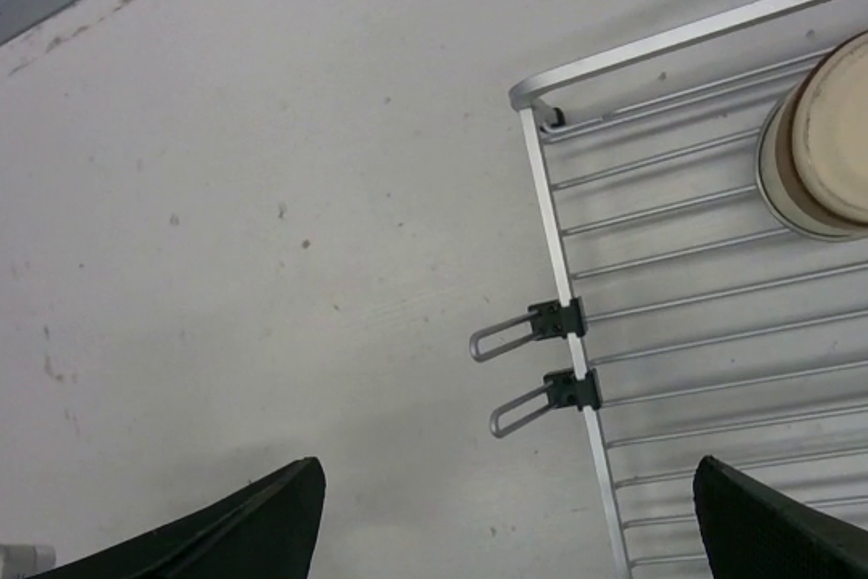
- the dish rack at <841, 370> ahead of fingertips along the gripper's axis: 14.7 cm
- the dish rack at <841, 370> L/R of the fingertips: right
